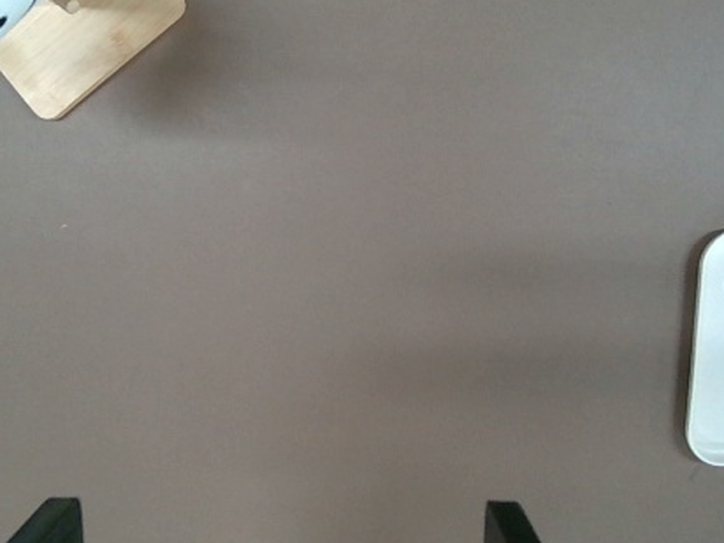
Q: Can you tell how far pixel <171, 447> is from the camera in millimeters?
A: 624 mm.
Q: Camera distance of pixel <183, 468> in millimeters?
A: Maybe 628 mm.
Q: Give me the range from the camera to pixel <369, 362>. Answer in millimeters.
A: Its depth is about 624 mm.
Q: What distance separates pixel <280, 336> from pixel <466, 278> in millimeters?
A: Roughly 176 mm in a straight line.
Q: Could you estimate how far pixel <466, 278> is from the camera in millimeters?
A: Pixel <466, 278> sits about 618 mm away.
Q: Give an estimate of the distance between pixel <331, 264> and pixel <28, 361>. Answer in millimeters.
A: Approximately 291 mm.
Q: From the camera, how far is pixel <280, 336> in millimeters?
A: It's roughly 616 mm from the lens.
